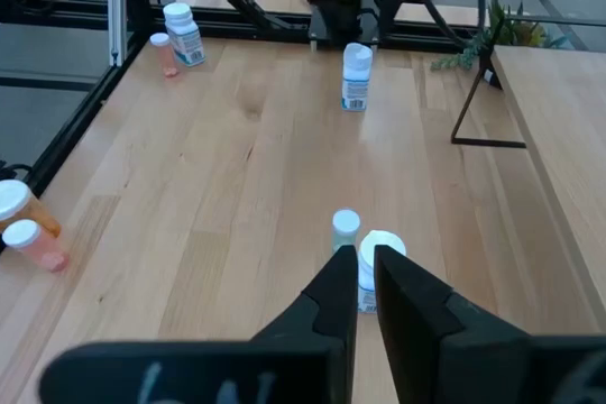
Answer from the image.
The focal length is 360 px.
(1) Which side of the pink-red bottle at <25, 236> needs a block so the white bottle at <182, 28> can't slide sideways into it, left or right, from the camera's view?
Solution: right
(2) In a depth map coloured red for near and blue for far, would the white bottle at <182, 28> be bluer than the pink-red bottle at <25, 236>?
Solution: yes
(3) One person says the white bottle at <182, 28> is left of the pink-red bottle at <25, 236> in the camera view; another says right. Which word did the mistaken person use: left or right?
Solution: left
